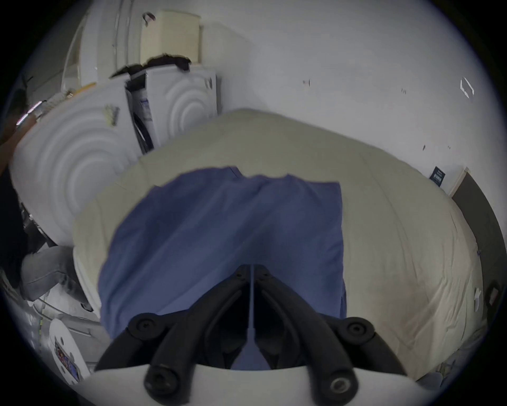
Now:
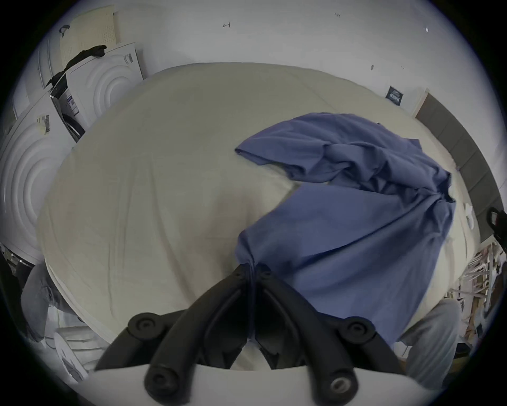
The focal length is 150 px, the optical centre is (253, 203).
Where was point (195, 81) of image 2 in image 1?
[284, 146]
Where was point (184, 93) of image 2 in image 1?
[279, 163]
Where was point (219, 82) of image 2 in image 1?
[308, 158]
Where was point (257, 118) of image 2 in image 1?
[350, 229]
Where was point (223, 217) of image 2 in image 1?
hidden
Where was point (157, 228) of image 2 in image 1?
hidden
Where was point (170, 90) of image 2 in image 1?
[260, 148]
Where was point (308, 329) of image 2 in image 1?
on the gripper
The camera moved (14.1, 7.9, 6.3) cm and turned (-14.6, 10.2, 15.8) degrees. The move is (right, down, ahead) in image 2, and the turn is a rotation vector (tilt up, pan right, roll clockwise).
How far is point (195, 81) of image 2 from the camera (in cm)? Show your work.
Match in image 1: (284, 146)
Lens distortion: too large to triangulate
Depth by eye ~ 36.1 cm
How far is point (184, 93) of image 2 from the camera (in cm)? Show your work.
Match in image 1: (279, 163)
Lens distortion: too large to triangulate
Depth by eye ~ 30.6 cm
